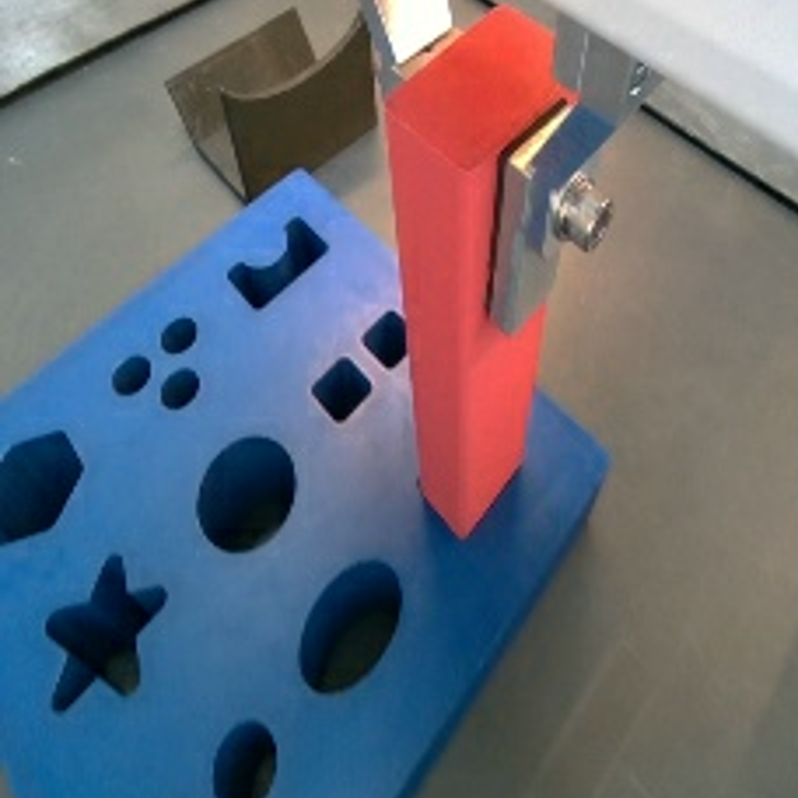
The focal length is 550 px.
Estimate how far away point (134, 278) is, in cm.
36.4
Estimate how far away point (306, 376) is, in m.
0.267
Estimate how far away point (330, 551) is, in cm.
22.7
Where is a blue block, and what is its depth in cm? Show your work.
Pixel: (225, 572)
Opposite edges: (42, 376), (440, 744)
Size in pixels = sqrt((440 - 42)**2 + (744 - 376)**2) = 542 px
True size ~ 22.8 cm
Distance = focal length * true size / size in pixels = 550 * 22.8 / 542 = 23.1 cm
